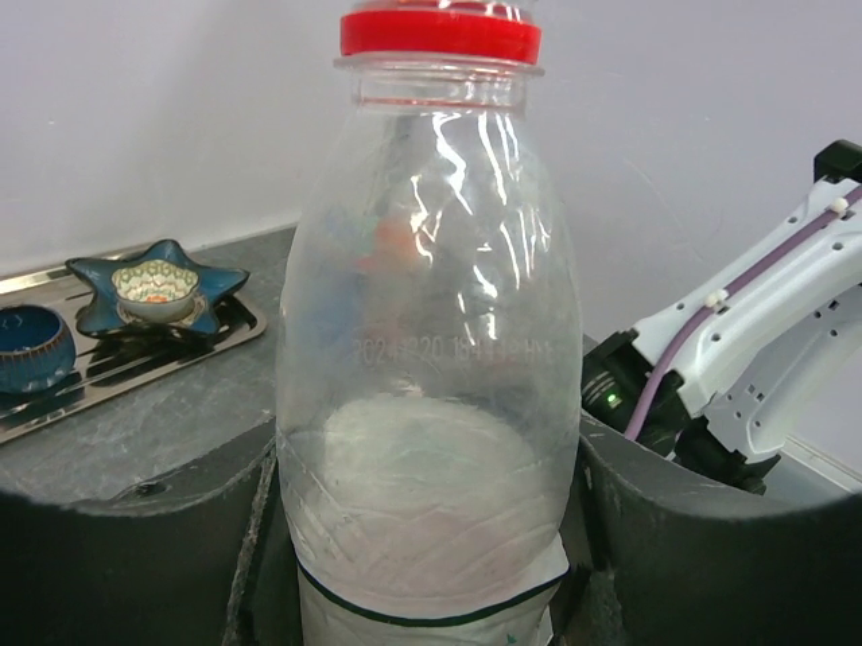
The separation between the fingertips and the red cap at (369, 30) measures 10 cm.
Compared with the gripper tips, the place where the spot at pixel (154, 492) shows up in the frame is lower.
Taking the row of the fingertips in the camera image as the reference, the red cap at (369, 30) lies above it.
